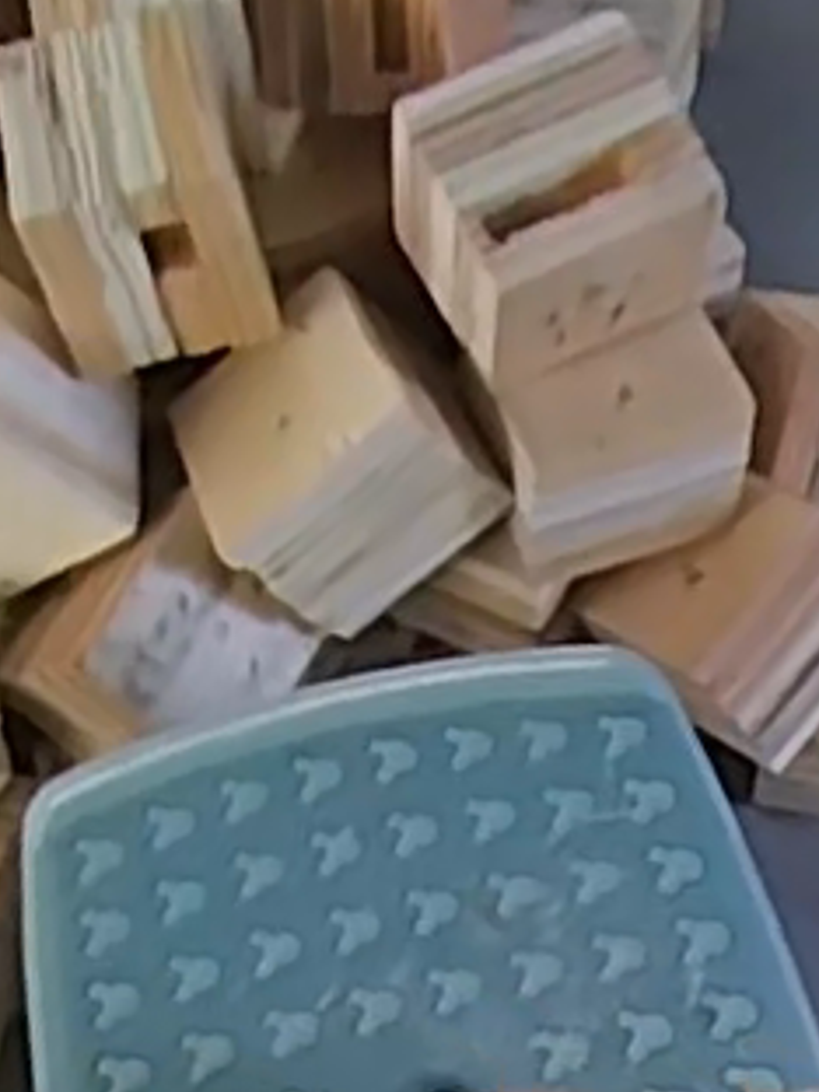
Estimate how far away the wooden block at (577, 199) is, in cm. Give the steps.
Endpoints: (413, 269), (703, 142)
True size ≈ 11.8 cm
Apparent size = sqrt((703 - 413)^2 + (269 - 142)^2) = 317 px
Focal length ≈ 2060 px
Depth = focal length * true size / apparent size = 2060 * 11.8 / 317 = 76.7 cm
